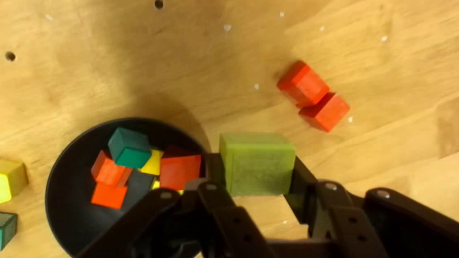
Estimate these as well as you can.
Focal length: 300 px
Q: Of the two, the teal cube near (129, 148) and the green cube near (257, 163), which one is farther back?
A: the teal cube
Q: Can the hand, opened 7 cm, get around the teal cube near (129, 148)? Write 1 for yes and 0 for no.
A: 1
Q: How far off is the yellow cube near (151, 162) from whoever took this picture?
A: approximately 31.3 cm
